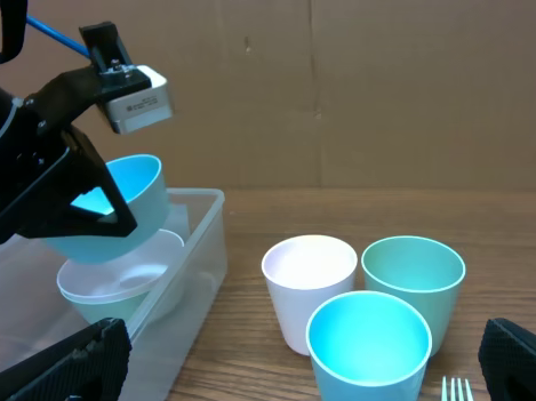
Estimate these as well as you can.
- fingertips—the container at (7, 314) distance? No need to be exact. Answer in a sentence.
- Right now, the container at (7, 314) is 36 cm from the gripper tips.
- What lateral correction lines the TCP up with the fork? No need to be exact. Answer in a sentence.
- Lining my fingers up with the fork takes a sideways move of 13 cm to the right.
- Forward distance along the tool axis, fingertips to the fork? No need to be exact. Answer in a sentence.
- The forward offset of the fork from the gripper's fingertips along the gripper's pointing direction is 12 cm.
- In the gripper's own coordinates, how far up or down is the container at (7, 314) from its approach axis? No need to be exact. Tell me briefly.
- The gripper should go 16 cm down.
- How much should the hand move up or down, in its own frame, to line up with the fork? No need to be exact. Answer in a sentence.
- According to the wrist camera, the fork sits relative to the claw's center line at 17 cm down.
